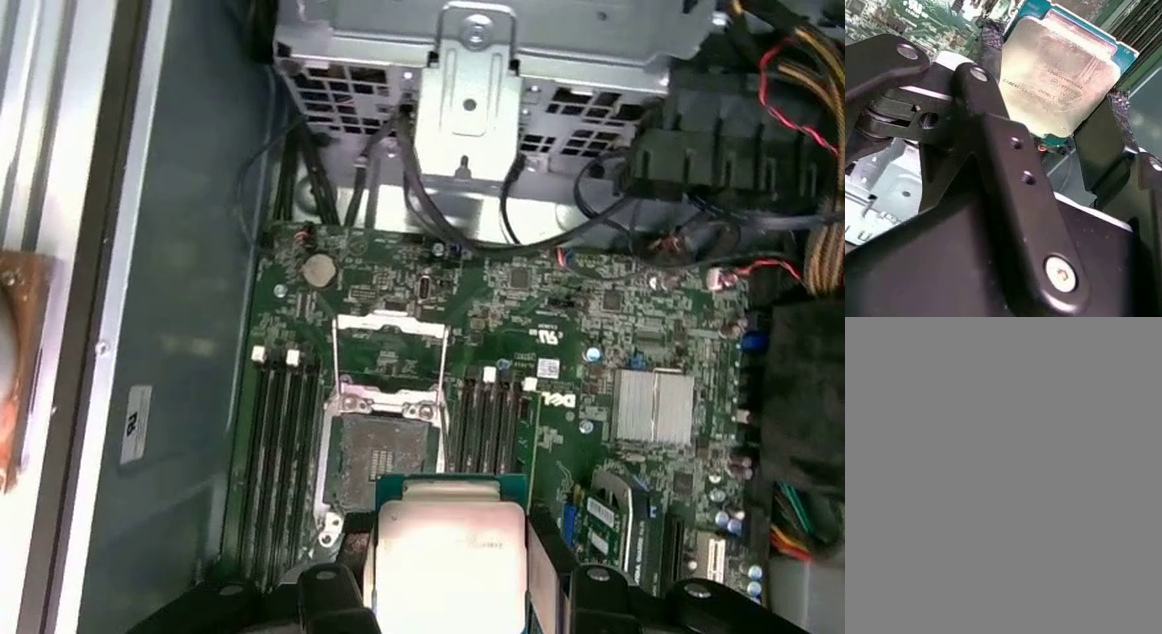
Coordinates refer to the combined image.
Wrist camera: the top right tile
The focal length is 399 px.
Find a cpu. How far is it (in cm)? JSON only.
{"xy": [1060, 71], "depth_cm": 14.1}
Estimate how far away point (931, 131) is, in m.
0.106
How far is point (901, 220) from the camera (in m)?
0.324
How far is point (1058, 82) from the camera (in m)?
0.143
